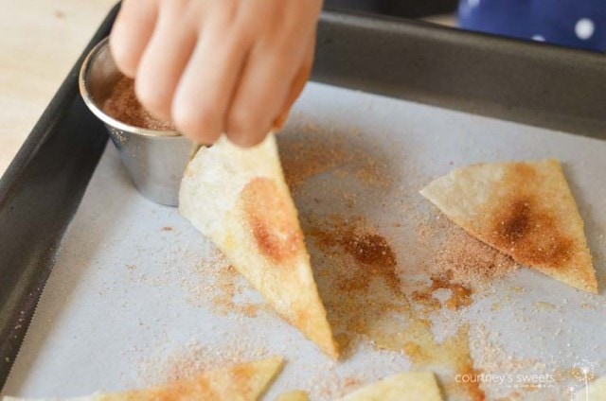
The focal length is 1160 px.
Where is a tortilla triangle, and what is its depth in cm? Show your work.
Location: (257, 229)
Edges: (207, 148), (334, 357)
Size in the image = sqrt((334 - 207)^2 + (357 - 148)^2) = 245 px
True size: about 8.5 cm
Depth = focal length * true size / size in the image = 1160 * 8.5 / 245 = 40.2 cm
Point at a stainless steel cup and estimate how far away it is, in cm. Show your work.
Location: (135, 142)
Edges: (86, 57), (177, 204)
Size in the image = sqrt((177 - 86)^2 + (204 - 57)^2) = 173 px
True size: about 6.3 cm
Depth = focal length * true size / size in the image = 1160 * 6.3 / 173 = 42.2 cm
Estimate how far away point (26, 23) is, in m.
0.50
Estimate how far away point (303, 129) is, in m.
0.46
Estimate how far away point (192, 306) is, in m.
0.40
